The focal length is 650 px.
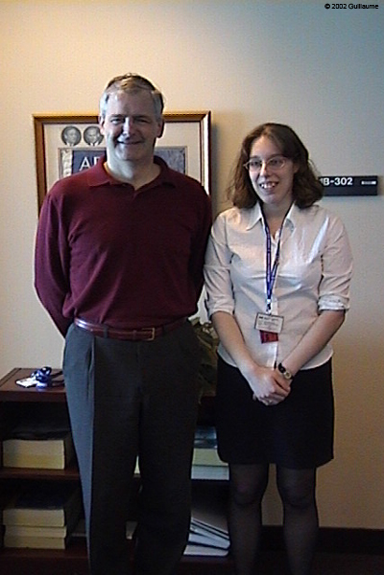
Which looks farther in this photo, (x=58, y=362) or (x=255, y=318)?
(x=58, y=362)

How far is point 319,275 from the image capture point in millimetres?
1812

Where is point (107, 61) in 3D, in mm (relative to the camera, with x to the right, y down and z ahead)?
(-307, -817, 2344)

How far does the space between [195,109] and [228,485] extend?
133cm

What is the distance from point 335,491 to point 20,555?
3.89 feet

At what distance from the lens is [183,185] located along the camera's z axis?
6.00 ft

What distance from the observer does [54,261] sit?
5.85ft

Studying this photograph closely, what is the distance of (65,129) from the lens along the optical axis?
93.2 inches

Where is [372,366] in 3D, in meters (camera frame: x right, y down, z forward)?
(0.67, 0.30, 2.42)

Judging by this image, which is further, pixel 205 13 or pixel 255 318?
pixel 205 13

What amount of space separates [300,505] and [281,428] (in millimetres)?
259

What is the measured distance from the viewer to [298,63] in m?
2.31

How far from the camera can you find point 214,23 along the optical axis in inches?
90.8

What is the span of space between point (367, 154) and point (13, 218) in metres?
1.32

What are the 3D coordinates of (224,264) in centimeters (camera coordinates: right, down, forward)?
(9, -7, 187)

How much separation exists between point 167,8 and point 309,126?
0.66m

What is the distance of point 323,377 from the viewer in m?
1.85

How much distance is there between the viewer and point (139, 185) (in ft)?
5.70

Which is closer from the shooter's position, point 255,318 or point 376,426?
point 255,318

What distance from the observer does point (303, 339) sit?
1.80 metres

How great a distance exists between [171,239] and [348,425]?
1180 mm
